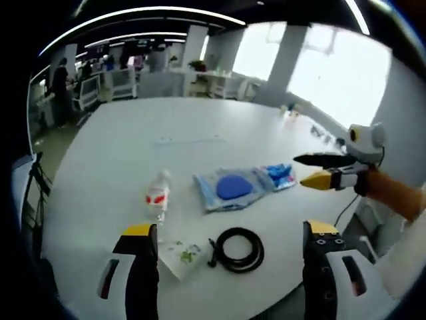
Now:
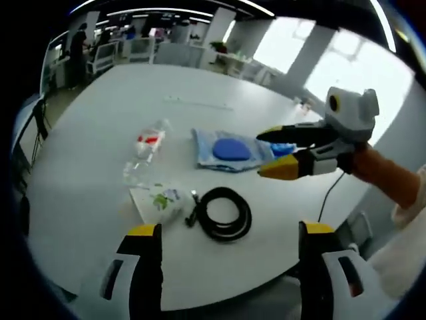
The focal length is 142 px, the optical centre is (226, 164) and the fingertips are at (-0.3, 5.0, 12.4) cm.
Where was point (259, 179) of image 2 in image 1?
[265, 210]
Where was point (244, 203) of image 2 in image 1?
[255, 236]
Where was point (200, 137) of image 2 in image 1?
[202, 182]
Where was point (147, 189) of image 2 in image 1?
[171, 248]
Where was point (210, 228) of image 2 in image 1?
[229, 265]
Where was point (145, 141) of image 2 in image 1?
[154, 201]
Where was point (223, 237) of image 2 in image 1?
[241, 270]
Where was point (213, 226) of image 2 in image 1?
[231, 262]
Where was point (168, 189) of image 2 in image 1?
[189, 245]
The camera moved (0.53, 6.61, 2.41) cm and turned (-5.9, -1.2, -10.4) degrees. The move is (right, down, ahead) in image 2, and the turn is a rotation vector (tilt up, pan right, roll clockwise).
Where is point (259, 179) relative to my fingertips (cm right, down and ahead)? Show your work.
Match in image 1: (265, 210)
Lens distortion: too large to triangulate
Depth ≈ 35.6 cm
Right of the camera ≈ 8.5 cm
Down from the camera ≈ 3.9 cm
Offset = (right, down, depth) - fingertips = (8.5, 3.9, 35.6) - (-0.3, 5.0, 12.4) = (8.8, -1.1, 23.2) cm
Would closing now pinch that exact spot? no
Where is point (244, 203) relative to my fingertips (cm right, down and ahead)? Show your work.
Match in image 1: (255, 236)
Lens distortion: too large to triangulate
Depth ≈ 28.6 cm
Right of the camera ≈ 3.8 cm
Down from the camera ≈ 8.2 cm
Offset = (right, down, depth) - fingertips = (3.8, 8.2, 28.6) - (-0.3, 5.0, 12.4) = (4.1, 3.2, 16.2) cm
Would closing now pinch that exact spot? no
